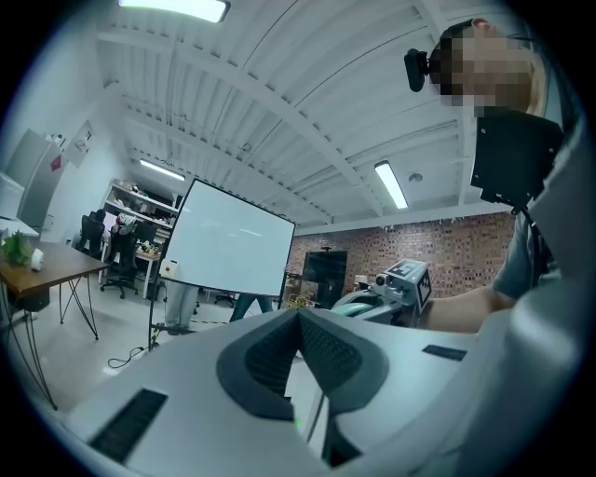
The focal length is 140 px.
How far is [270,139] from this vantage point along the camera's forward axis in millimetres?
2500

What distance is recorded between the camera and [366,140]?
2.13m

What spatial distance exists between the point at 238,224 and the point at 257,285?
830mm

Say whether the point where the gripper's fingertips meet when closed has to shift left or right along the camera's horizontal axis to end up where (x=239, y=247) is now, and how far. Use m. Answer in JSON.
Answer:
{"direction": "left", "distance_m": 0.769}

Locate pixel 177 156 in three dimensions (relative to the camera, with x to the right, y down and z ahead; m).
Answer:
(-3.717, -2.284, 3.126)

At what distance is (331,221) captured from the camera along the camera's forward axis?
543.9 centimetres

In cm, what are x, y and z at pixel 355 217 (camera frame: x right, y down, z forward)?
(190.8, -49.5, 472.2)

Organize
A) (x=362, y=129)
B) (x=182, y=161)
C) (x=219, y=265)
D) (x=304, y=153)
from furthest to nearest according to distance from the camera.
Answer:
(x=182, y=161), (x=304, y=153), (x=362, y=129), (x=219, y=265)

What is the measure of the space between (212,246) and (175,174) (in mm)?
3562

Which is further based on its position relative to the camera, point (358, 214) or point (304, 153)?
point (358, 214)

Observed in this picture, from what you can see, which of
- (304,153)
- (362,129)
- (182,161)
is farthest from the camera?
(182,161)

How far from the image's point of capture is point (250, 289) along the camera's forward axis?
1.69 m

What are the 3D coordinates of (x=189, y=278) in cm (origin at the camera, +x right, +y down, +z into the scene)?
(-117.9, 49.4, 122.6)

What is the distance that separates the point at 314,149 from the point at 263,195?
2.83 meters

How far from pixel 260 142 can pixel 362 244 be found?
394.4 centimetres

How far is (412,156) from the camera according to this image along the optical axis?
2.15 m

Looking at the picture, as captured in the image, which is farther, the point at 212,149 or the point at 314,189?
the point at 314,189

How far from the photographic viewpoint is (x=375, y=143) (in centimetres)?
213.5

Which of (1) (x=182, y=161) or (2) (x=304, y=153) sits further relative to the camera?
(1) (x=182, y=161)

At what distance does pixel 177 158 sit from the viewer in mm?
3236

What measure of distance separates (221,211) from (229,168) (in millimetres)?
2265

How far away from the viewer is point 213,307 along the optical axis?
310.2cm

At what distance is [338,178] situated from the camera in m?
3.31

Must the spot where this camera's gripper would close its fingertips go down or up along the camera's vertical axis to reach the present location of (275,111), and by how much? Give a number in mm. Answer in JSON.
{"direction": "up", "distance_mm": 1821}

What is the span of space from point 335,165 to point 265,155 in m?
1.60

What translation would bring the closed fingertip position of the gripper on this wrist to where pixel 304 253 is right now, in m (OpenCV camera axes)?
(0.135, 0.881, 5.741)

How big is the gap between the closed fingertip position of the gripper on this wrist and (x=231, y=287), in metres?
1.76
